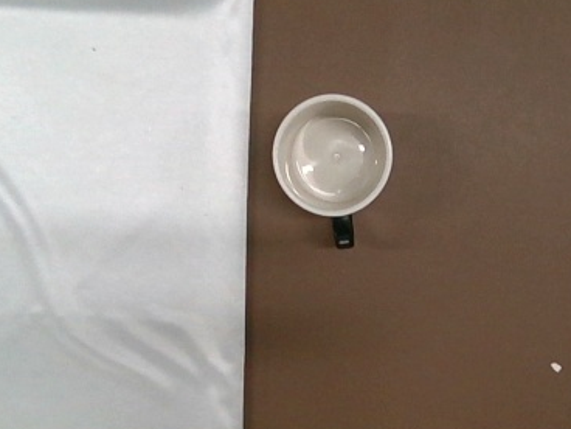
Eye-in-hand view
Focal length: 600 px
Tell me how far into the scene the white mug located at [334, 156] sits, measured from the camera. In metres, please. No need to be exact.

0.56 metres

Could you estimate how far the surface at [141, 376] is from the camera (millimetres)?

600 millimetres

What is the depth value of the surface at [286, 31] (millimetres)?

559 millimetres

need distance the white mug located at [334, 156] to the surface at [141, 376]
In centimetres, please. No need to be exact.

29 centimetres

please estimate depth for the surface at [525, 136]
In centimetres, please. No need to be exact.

54 centimetres

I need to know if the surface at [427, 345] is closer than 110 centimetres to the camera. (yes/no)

yes

